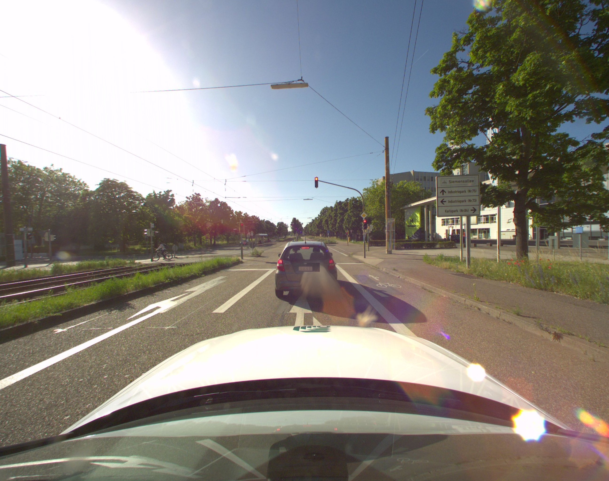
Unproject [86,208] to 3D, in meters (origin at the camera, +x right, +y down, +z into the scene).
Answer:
(-34.69, -4.71, 35.52)

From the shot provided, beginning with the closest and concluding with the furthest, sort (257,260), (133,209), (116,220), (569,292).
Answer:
(569,292) → (257,260) → (116,220) → (133,209)

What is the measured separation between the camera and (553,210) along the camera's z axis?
10.2 m

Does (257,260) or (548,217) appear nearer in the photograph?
(548,217)

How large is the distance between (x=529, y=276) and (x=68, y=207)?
2583 inches

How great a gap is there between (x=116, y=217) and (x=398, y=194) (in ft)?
183

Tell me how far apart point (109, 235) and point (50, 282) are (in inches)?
1319

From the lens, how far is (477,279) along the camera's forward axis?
8065 millimetres

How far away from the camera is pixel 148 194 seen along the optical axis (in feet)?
139

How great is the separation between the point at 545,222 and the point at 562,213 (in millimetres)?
1020

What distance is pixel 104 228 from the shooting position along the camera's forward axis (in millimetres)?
34796

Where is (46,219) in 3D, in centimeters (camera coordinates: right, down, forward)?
(-4753, -344, 4130)

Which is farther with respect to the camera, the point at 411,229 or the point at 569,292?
the point at 411,229

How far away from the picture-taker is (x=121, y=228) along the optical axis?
36559mm

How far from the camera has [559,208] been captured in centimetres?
1027

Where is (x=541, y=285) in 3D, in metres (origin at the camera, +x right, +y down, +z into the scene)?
(6.49, 1.27, 6.36)

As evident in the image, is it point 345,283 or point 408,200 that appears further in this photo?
point 408,200

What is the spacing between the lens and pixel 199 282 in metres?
8.66

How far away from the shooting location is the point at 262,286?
762cm

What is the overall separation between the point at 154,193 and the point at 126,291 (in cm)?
4384

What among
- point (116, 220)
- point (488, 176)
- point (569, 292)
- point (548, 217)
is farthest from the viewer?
point (116, 220)

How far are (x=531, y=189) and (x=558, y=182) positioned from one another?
34.8 inches

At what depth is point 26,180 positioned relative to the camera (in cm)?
3902
